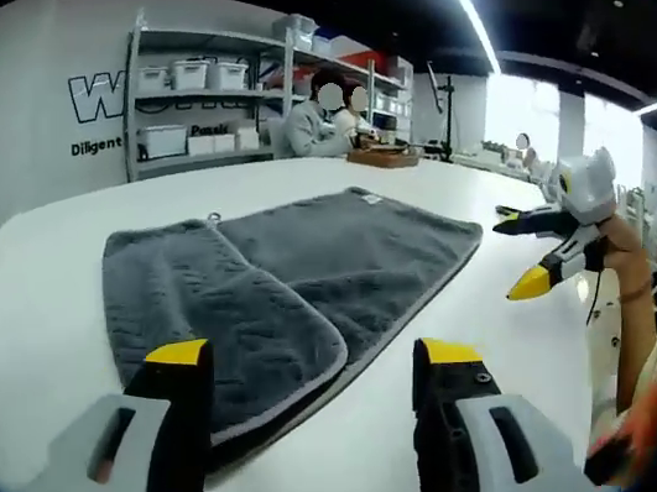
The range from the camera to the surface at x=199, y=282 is 0.25 metres.
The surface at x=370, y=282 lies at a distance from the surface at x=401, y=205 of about 0.30 metres.
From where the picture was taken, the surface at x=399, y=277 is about 0.28 metres away.
